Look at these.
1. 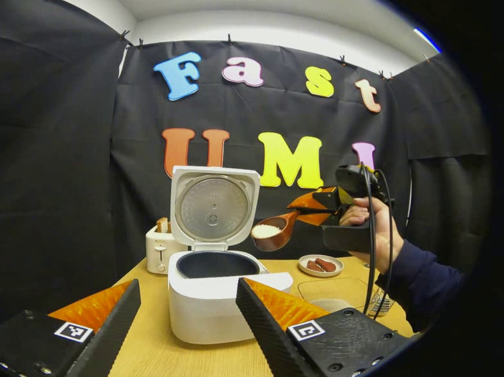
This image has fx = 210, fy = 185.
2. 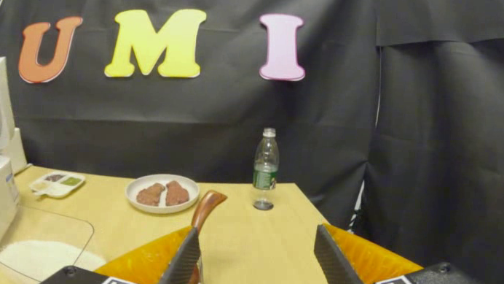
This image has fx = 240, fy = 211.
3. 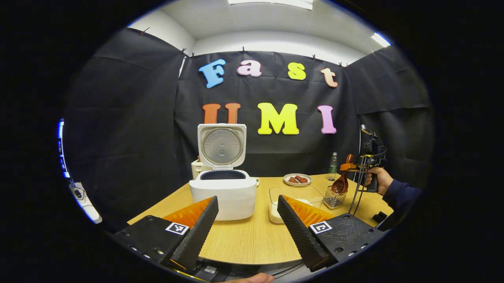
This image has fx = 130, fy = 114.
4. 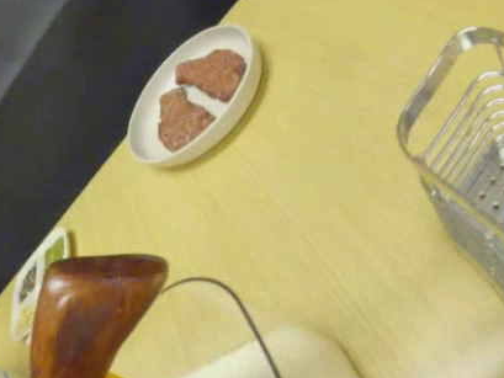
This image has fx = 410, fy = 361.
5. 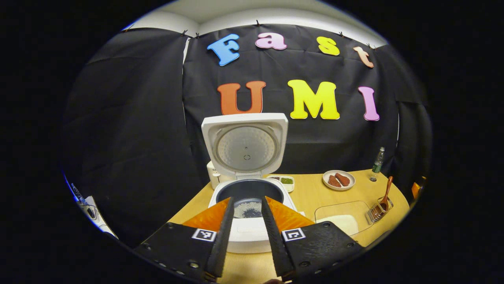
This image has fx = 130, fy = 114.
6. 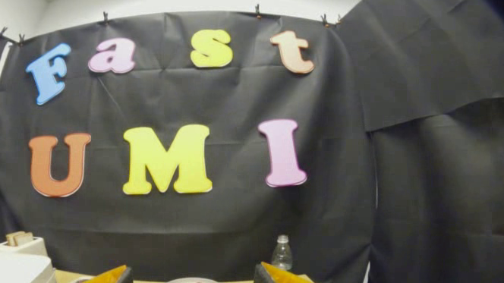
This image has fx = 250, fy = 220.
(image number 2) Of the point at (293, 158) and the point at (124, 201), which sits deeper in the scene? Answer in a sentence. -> In terms of distance to the camera, between the point at (293, 158) and the point at (124, 201) the larger belongs to the point at (293, 158).
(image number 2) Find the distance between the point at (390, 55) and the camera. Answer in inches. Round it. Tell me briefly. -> The point at (390, 55) sits 32 inches from the camera.
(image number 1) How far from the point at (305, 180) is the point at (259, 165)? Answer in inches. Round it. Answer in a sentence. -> In the real scene, the point at (259, 165) and the point at (305, 180) are separated by 9 inches, point to point.
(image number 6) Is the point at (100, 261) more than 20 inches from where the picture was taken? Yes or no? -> Yes
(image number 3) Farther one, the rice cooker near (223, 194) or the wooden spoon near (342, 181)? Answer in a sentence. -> Of the rice cooker near (223, 194) and the wooden spoon near (342, 181), the more distant from the viewpoint is the wooden spoon.
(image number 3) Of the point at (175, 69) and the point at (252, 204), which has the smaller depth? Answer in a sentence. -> When the point at (175, 69) and the point at (252, 204) are compared by distance to the camera, the closer is the point at (252, 204).
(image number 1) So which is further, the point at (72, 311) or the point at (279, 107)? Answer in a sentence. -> In terms of distance to the camera, between the point at (72, 311) and the point at (279, 107) the larger belongs to the point at (279, 107).
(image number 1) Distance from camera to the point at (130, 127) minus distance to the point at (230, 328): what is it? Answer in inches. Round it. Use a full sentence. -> The depth of the point at (130, 127) minus the depth of the point at (230, 328) comes out to 20 inches.
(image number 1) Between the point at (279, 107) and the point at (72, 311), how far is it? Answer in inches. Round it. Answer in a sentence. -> Going straight from the point at (72, 311) to the point at (279, 107) covers 42 inches.
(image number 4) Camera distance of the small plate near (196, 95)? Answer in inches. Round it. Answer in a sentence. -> The small plate near (196, 95) is at a depth of 18 inches.
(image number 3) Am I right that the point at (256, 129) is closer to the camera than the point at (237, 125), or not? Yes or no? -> No
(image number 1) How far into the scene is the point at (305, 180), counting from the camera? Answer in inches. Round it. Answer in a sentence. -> From where the picture was taken, the point at (305, 180) is about 38 inches away.
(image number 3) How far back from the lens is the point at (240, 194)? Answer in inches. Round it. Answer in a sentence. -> Looking through the camera, the point at (240, 194) is about 13 inches away.
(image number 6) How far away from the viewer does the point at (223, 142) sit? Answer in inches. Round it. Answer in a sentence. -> The point at (223, 142) lies at roughly 39 inches from the camera.
